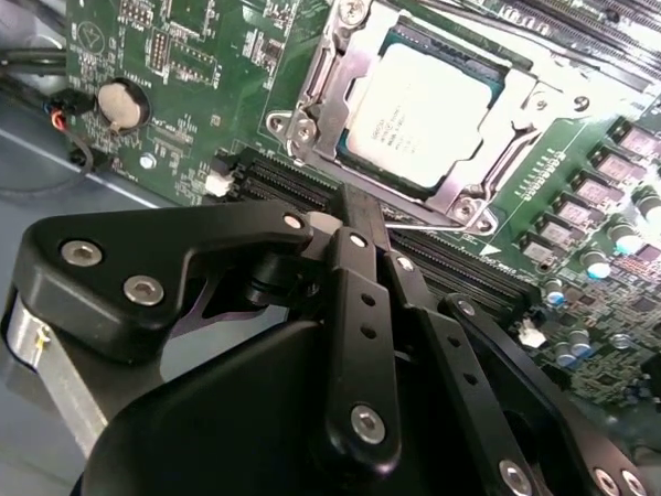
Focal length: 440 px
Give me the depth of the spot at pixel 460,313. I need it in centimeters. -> 11.5 cm
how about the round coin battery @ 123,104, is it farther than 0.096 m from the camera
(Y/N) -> Y
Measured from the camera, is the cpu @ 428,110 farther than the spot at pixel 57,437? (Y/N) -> Y
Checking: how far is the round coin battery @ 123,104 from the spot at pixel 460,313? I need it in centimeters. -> 15.9 cm
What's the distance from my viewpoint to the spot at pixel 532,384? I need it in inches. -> 3.9 in
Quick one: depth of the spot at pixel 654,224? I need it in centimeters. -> 15.4 cm
